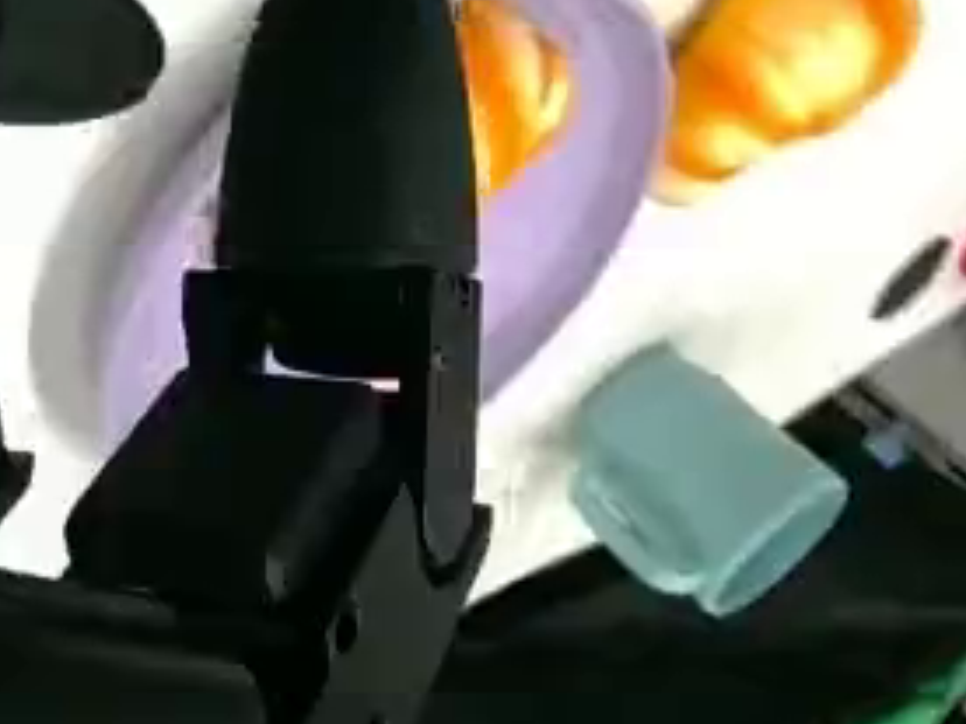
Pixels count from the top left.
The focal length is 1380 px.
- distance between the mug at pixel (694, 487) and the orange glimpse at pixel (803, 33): 7.8 inches
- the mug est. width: 4.4 inches
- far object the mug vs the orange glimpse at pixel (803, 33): The mug
